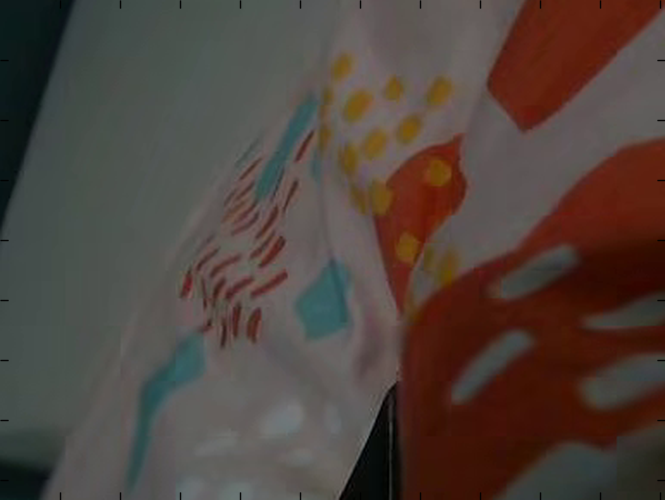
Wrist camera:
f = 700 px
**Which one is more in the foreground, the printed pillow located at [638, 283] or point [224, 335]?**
printed pillow located at [638, 283]

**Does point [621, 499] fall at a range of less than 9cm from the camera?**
Yep

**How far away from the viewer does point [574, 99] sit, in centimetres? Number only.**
7.6

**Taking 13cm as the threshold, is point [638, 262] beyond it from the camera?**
Nope

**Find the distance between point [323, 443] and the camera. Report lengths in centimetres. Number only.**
11.7

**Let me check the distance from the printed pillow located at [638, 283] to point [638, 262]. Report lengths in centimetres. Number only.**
0.2

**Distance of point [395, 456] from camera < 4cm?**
Nope

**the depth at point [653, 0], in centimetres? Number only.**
7.3

